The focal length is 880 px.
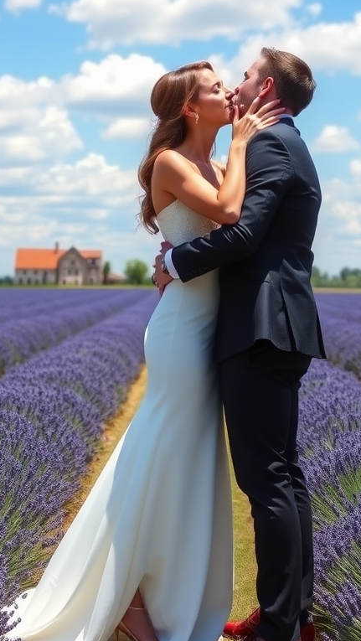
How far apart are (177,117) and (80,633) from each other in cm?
165

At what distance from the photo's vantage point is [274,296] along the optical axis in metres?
2.57

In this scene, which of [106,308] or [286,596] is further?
[106,308]

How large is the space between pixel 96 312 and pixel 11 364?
920 cm

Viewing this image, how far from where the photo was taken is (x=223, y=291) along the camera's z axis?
2.69 meters

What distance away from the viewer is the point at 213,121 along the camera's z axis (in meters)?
2.77

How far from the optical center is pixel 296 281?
263cm

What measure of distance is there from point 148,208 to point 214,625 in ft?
4.52

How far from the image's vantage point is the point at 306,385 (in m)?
5.70

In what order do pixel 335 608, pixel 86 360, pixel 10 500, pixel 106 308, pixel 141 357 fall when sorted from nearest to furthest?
pixel 335 608 → pixel 10 500 → pixel 86 360 → pixel 141 357 → pixel 106 308

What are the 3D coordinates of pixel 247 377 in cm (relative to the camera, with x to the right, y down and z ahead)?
(20, 17, 259)

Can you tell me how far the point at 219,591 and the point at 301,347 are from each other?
871 mm

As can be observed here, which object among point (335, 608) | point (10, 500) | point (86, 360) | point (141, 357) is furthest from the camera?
point (141, 357)

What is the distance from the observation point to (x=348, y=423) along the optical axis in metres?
3.96

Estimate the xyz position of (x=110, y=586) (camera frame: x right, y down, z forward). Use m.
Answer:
(-0.21, 0.82, 2.73)

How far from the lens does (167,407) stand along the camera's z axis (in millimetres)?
2765

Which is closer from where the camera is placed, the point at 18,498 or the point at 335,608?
the point at 335,608

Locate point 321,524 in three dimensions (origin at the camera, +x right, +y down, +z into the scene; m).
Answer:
(0.51, 0.73, 3.17)

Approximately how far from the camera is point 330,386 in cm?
538

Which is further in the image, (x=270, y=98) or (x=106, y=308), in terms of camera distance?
(x=106, y=308)

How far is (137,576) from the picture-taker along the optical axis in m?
2.76

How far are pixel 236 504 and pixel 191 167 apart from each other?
281 centimetres

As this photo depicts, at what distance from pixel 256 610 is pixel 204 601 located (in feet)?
0.56
